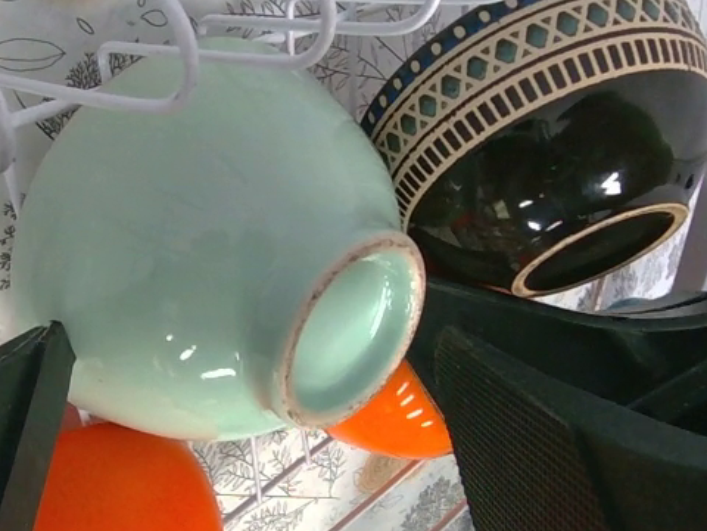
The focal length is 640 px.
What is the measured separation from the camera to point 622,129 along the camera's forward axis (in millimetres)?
174

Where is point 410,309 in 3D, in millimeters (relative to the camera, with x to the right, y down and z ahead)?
(14, 11, 168)

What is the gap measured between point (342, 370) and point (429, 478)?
1.072 ft

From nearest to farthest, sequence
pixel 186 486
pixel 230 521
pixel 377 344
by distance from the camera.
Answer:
pixel 377 344 → pixel 186 486 → pixel 230 521

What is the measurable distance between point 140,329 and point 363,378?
0.195ft

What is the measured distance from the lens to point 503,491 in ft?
0.37

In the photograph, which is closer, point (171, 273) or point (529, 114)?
point (171, 273)

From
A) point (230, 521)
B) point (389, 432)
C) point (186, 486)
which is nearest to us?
point (186, 486)

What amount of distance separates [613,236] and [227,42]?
12.6 centimetres

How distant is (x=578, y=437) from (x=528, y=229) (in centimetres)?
10.4

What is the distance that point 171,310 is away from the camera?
5.20 inches

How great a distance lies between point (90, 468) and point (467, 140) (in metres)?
0.14

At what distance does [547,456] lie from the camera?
0.314ft

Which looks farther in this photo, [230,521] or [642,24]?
[230,521]

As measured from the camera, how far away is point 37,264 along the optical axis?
138 mm

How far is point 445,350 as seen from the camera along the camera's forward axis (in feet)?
0.47

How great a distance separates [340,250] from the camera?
137 millimetres

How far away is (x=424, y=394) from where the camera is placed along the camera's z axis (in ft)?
0.87

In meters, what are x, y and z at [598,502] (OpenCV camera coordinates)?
(0.029, 0.029, 0.083)

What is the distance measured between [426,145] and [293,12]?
7.3 cm

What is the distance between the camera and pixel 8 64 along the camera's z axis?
0.495 ft

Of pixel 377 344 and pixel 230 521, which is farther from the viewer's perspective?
pixel 230 521

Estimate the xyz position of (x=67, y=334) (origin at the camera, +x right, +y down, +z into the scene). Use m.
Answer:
(-0.066, 0.016, 0.138)
